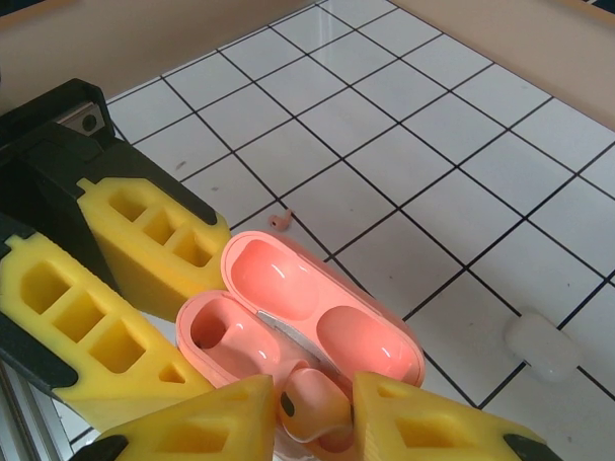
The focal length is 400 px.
Straight-line range from the fingertips to the small salmon-pink plastic earbud located at <314, 405>: 4 mm.
